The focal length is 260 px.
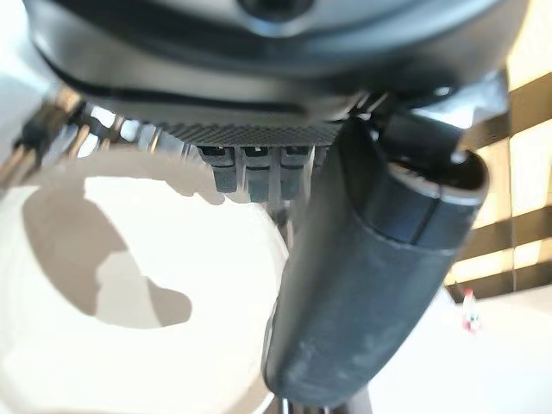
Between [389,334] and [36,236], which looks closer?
[389,334]

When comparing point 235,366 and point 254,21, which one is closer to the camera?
point 254,21

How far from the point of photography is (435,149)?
4.7 cm

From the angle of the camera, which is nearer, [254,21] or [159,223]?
[254,21]

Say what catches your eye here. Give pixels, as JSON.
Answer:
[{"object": "plate", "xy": [129, 346]}]

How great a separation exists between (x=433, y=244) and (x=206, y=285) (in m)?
0.212

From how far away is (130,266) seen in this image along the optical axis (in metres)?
0.204

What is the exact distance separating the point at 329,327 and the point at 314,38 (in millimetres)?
61

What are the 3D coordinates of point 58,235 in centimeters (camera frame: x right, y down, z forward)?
(-14.9, 1.1, 17.1)

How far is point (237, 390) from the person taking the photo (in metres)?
0.182

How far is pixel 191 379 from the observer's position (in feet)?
0.587

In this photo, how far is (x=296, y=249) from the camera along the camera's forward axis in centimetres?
7.1

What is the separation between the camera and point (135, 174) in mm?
214

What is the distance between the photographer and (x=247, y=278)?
0.790 ft

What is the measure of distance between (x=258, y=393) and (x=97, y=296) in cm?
12.7

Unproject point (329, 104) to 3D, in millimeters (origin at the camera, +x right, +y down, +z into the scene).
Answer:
(8, -22, 52)

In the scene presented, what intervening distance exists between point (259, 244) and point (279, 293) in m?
0.175

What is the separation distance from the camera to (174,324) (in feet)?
0.655
